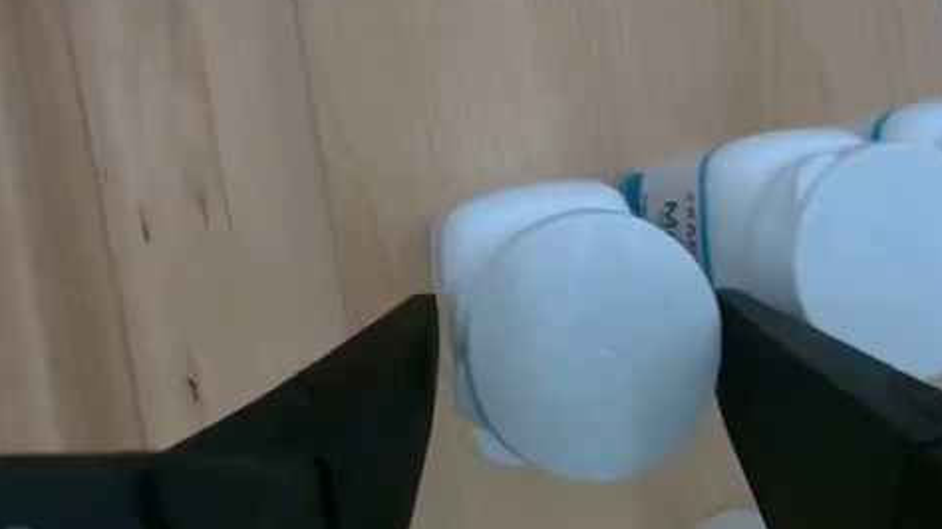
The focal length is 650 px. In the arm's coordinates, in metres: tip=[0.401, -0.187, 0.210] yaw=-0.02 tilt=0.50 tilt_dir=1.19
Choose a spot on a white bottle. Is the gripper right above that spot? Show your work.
White bottle: pixel (577, 337)
Where the gripper would land: (573, 321)
Error right in the image ≈ -0.005 m
Error up in the image ≈ -0.001 m
Image right, in the arm's axes = (cos(yaw), sin(yaw)) = (cos(-0.02), sin(-0.02)) = (1.000, -0.020)
Image up, in the arm's axes = (-sin(yaw), cos(yaw)) = (0.020, 1.000)
Move = error right × image right + error up × image up = -0.005 × (1.000, -0.020) + (-0.001) × (0.020, 1.000) = (-0.005, -0.001) m
Target = tip + move = (0.401, -0.187) + (-0.005, -0.001) = (0.396, -0.188) m
Length of the move = √((-0.005)² + (-0.001)²) = 0.005 m
Lined up (within 0.02 m)? 0.005 < 0.02, so yes
